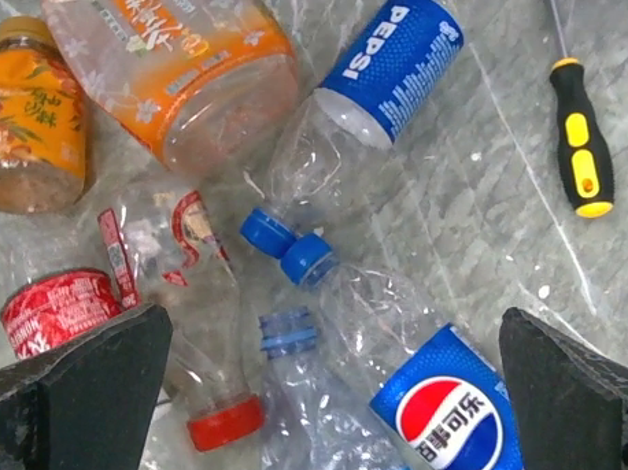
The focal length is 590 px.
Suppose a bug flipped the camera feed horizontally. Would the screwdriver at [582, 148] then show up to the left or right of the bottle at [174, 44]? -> left
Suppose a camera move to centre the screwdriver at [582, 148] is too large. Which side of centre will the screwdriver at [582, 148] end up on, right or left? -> left
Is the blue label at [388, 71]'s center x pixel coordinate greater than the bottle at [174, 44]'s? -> yes
